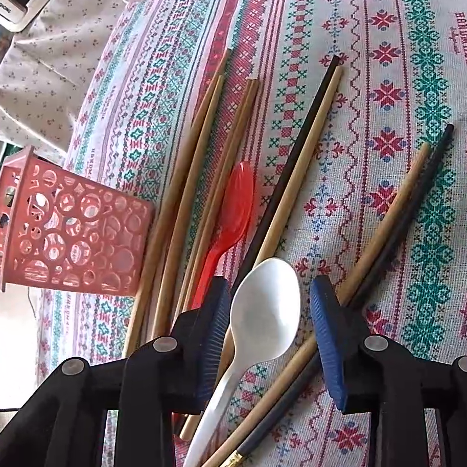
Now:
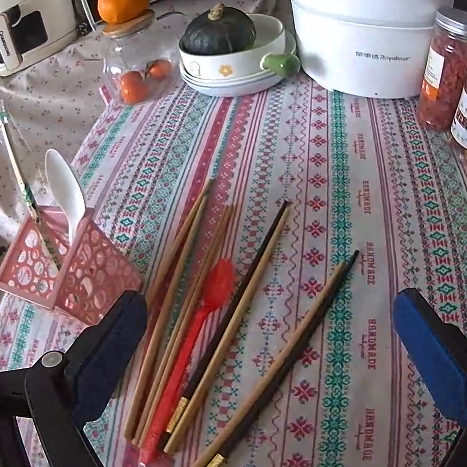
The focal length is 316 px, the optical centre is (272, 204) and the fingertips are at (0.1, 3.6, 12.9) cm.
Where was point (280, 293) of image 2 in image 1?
[331, 212]
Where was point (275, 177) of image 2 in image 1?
[317, 25]
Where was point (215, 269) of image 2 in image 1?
[233, 179]
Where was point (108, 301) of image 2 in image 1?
[96, 251]
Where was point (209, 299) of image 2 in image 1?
[227, 227]
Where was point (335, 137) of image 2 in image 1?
out of view
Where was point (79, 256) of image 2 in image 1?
[32, 211]
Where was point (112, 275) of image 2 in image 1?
[94, 217]
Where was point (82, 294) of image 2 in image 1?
[49, 256]
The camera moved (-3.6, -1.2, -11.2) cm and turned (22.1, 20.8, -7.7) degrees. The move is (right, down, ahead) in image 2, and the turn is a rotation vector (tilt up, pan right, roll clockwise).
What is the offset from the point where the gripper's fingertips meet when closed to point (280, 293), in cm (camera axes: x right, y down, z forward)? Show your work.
Match in image 1: (331, 212)
Lens distortion: small
Corrected for the turn = (331, 212) rotated by (-22.1, -20.8, 7.7) degrees = (203, 343)
Disparity in x = 203 - 280 = -77 px
Pixels from centre = 203 - 272 = -69 px
Depth = (focal length · move right - pixels from centre · move ahead) / disparity = (316 · (-3.6) - (-69) · (-11.2)) / (-77) = (-1137.6 - 772.8) / (-77) = -1910.4 / (-77) = 24.8 cm
Right of the camera = (x - centre x) · depth / focal length = (280 - 272) · 24.8 / 316 = 0.6 cm
Down from the camera = (y - centre y) · depth / focal length = (293 - 204) · 24.8 / 316 = 7.0 cm
From the fingertips = (right, down, depth) - fingertips = (0.6, 7.0, 24.8) - (0.1, 3.6, 12.9) = (0.5, 3.4, 11.9) cm
Would the fingertips close on that exact spot? no
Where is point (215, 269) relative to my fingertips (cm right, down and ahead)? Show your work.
Match in image 1: (233, 179)
Lens distortion: small
Corrected for the turn = (233, 179) rotated by (-22.1, -20.8, 7.7) degrees = (94, 295)
Disparity in x = 94 - 215 = -121 px
Pixels from centre = 94 - 272 = -178 px
Depth = (focal length · move right - pixels from centre · move ahead) / disparity = (316 · (-3.6) - (-178) · (-11.2)) / (-121) = (-1137.6 - 1993.6) / (-121) = -3131.2 / (-121) = 25.9 cm
Right of the camera = (x - centre x) · depth / focal length = (215 - 272) · 25.9 / 316 = -4.7 cm
Down from the camera = (y - centre y) · depth / focal length = (269 - 204) · 25.9 / 316 = 5.3 cm
From the fingertips = (right, down, depth) - fingertips = (-4.7, 5.3, 25.9) - (0.1, 3.6, 12.9) = (-4.8, 1.7, 13.0) cm
Would the fingertips close on that exact spot? no
